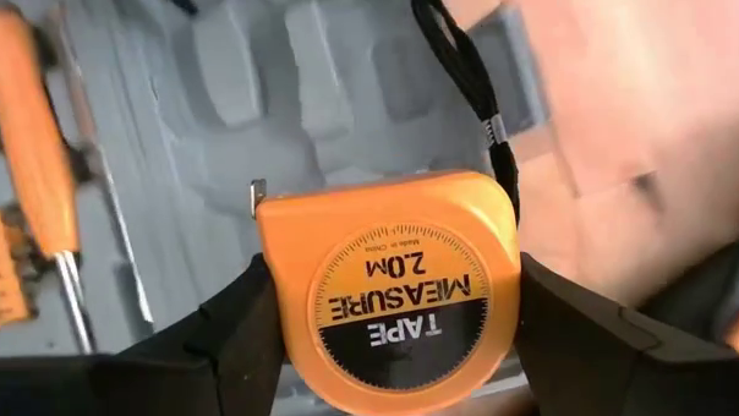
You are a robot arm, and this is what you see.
how far between the surface at (313, 53) and the surface at (605, 246)
Tell me briefly.
14.0 centimeters or so.

how far between the surface at (503, 193) and the surface at (470, 301)
Tell me briefly.
2.6 centimeters or so.

how far between the surface at (404, 99) and the surface at (609, 392)
Tell me briefly.
12.4 centimeters or so.

Let me know the depth of the surface at (470, 301). Tell me briefly.
About 8.9 centimeters.

How far away does the surface at (605, 246) sit from the point where this was shot? Tell me briefly.
It's about 15.4 centimeters away.

Could you estimate how far the surface at (404, 99) is from the camera? Tell me briefly.
Maybe 16.1 centimeters.

